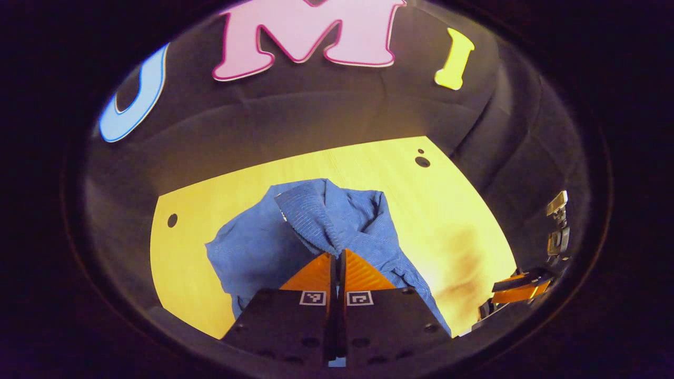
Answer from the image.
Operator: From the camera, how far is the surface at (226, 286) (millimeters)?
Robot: 241 mm
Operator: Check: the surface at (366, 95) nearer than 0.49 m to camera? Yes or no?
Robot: yes
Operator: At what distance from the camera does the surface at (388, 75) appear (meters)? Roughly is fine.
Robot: 0.28 m
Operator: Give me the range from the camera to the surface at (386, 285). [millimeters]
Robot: 86 mm
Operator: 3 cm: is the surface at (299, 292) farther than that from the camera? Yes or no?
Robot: yes
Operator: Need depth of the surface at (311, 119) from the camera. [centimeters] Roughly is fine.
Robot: 38 cm
